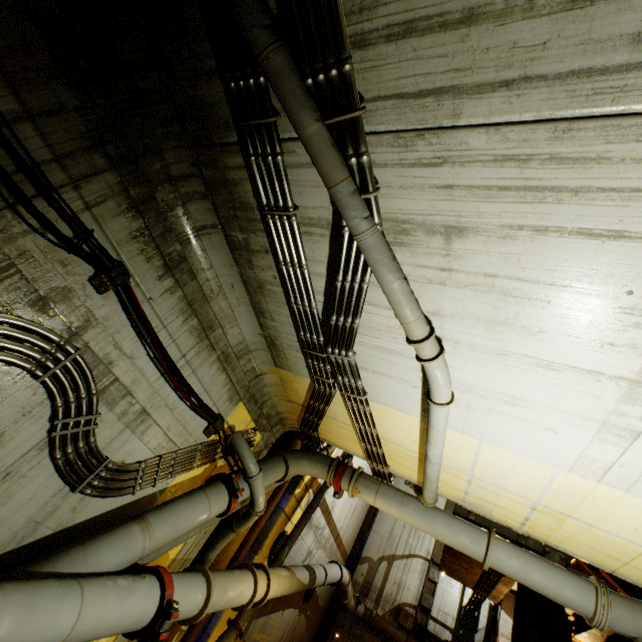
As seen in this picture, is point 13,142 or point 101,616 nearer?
point 13,142

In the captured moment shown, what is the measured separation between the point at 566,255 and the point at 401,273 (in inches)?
49.9

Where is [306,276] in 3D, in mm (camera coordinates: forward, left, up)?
(3842, 174, 534)

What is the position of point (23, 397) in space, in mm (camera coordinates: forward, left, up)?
(3152, 2921, -754)

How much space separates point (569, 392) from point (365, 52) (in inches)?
136

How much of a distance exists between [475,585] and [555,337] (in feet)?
41.5

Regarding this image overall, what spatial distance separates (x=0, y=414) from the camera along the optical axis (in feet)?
9.94

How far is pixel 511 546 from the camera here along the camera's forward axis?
17.6 feet

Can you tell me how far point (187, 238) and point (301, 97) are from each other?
99.8 inches

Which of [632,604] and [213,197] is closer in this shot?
[213,197]

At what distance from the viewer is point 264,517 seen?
7812mm

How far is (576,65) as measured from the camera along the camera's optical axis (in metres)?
1.79

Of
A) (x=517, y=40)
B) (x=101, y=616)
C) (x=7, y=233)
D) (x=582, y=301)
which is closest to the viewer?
(x=517, y=40)

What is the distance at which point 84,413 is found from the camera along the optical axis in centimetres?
359

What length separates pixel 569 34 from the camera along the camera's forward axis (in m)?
1.73

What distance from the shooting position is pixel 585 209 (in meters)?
2.17

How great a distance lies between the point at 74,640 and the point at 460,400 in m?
4.50

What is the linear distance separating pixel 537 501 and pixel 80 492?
593 cm

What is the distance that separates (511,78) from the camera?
1954 millimetres

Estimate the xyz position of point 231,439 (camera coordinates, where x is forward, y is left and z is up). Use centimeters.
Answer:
(561, 157, -208)

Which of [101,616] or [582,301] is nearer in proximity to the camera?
[582,301]

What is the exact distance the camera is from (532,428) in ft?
12.1

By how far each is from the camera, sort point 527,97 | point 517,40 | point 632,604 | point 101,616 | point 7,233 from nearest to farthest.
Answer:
point 517,40 < point 527,97 < point 7,233 < point 101,616 < point 632,604
